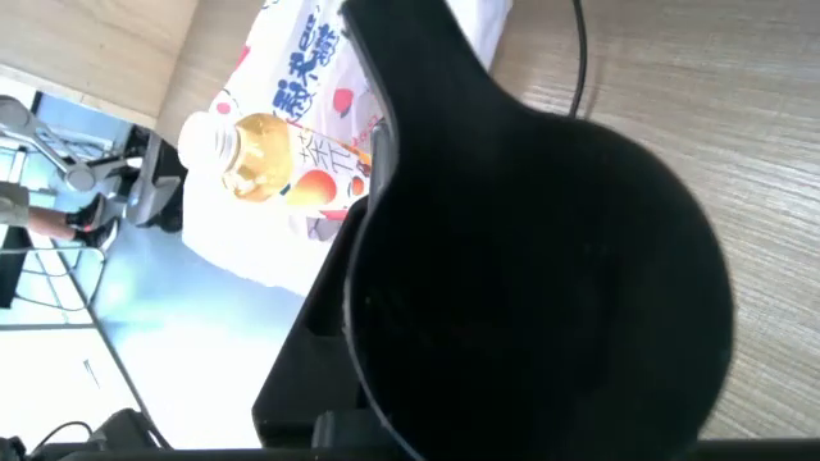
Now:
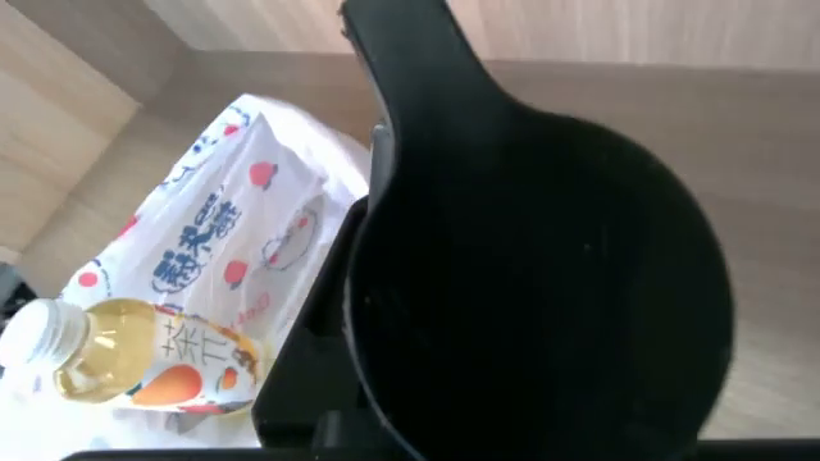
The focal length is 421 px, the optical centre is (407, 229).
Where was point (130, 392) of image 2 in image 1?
[282, 192]
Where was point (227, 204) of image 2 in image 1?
[325, 27]
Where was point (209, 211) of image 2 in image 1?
[310, 36]
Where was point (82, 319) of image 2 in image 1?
[234, 131]
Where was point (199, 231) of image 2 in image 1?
[304, 57]
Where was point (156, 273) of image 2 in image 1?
[275, 103]
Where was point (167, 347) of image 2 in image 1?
[303, 154]
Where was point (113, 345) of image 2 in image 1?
[261, 154]
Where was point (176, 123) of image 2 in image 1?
out of view
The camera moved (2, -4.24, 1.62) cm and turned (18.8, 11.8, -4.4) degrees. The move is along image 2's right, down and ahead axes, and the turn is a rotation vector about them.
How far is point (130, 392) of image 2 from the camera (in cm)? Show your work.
Match in image 1: (282, 192)
Lens distortion: small
With the camera's turn undone = (282, 192) rotated by (-18.8, -11.8, 4.4) degrees = (173, 321)
Disparity in y = 321 − 392 = -71 px
Pixels from centre = 321 − 229 = 92 px
Depth = (focal length × move down − pixels from centre × move ahead) ÷ disparity = (421 × (-4.24) − 92 × 1.62) ÷ (-71) = (-1785.04 − 149.04) ÷ (-71) = -1934.08 ÷ (-71) = 27.2 cm
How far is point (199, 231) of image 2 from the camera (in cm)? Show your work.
Match in image 1: (304, 57)
Lens distortion: small
With the camera's turn undone = (304, 57) rotated by (-18.8, -11.8, 4.4) degrees = (226, 187)
Disparity in y = 187 − 231 = -44 px
Pixels from centre = 187 − 229 = -42 px
Depth = (focal length × move down − pixels from centre × move ahead) ÷ disparity = (421 × (-4.24) − (-42) × 1.62) ÷ (-44) = (-1785.04 − (-68.04)) ÷ (-44) = -1717 ÷ (-44) = 39.0 cm
